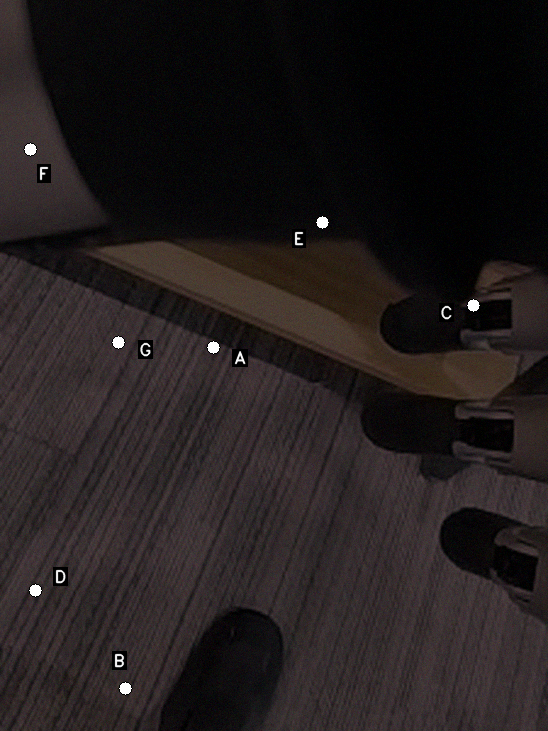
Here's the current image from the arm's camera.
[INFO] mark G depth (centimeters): 63.1
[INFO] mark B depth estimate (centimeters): 52.6
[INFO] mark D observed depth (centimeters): 54.4
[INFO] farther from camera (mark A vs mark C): mark A
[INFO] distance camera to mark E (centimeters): 6.2
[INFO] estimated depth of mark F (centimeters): 6.1
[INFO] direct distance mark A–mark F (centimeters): 58.2
